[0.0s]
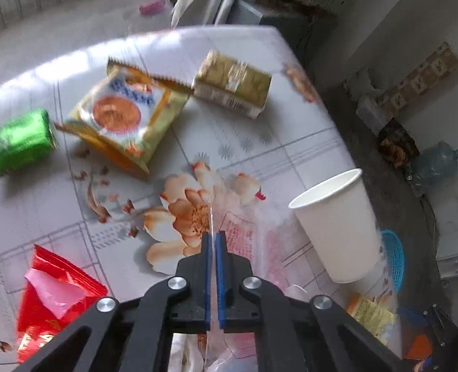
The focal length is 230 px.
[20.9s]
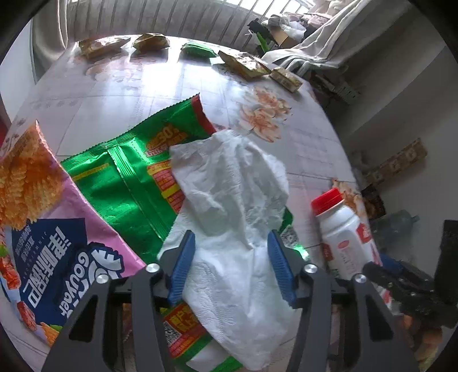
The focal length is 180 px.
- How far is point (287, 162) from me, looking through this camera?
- Depth: 22.3 cm.
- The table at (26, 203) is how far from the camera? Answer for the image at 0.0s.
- Depth: 13.6 cm.
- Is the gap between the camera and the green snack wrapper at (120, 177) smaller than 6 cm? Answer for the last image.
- No.
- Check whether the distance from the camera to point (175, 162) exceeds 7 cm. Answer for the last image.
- Yes.
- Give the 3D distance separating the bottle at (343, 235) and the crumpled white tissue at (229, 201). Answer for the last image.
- Just about 13.8 cm.
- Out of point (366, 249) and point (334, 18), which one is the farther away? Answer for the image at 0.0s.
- I think point (334, 18).
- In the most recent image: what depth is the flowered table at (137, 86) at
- About 18.6 cm from the camera.
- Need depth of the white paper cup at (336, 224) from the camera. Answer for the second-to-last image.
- Its depth is about 16.0 cm.
